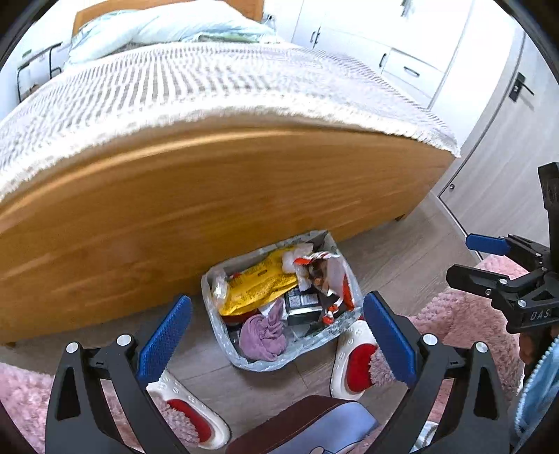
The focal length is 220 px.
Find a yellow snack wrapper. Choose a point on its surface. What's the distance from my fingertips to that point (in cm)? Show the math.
Where the fingertips would meet: pixel (275, 290), depth ~ 13.1 cm
Yellow snack wrapper: pixel (265, 281), depth ~ 35.5 cm
Ahead = object depth - fingertip depth = 35.5 - 13.1 = 22.4 cm
Right of the fingertips ~ -1.9 cm
Down from the fingertips ~ 4.3 cm
Distance = sqrt(ahead**2 + right**2 + down**2) = sqrt(22.4**2 + (-1.9)**2 + 4.3**2) = 22.9 cm
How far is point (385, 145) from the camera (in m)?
0.30
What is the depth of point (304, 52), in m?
0.68
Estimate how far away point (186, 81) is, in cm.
18.4
